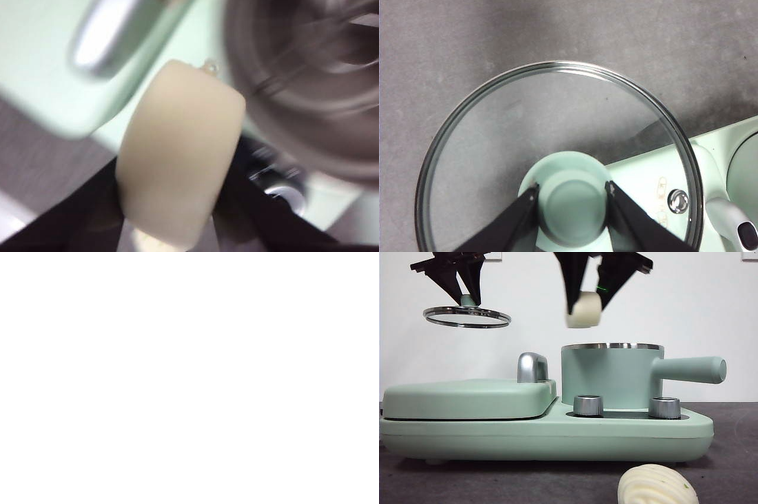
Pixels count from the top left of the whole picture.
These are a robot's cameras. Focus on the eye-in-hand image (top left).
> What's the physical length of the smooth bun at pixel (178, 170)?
5.1 cm
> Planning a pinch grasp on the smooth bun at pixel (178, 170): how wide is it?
3.1 cm
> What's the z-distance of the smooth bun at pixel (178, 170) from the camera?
8.4 cm
